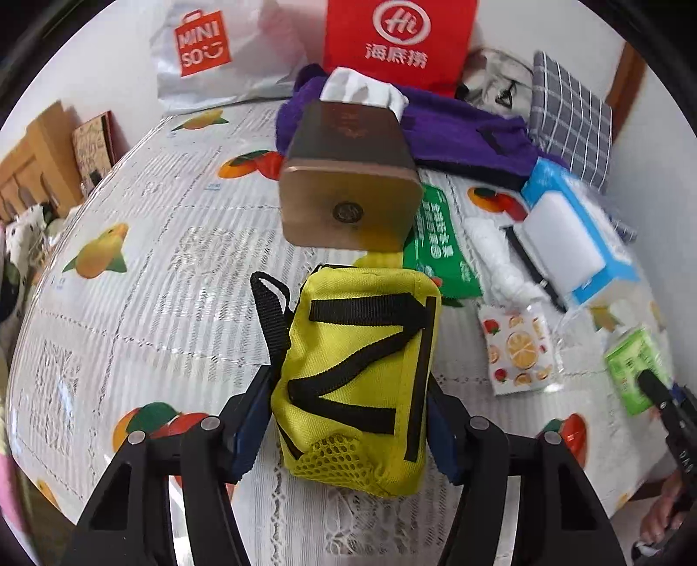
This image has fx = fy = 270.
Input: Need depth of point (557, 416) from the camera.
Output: 5.2 inches.
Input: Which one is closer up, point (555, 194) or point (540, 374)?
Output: Point (540, 374).
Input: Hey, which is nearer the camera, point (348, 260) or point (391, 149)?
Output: Point (391, 149).
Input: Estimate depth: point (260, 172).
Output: 8.5 inches.
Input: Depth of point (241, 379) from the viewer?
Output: 5.1 inches.
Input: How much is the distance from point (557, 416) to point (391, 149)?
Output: 8.4 inches.
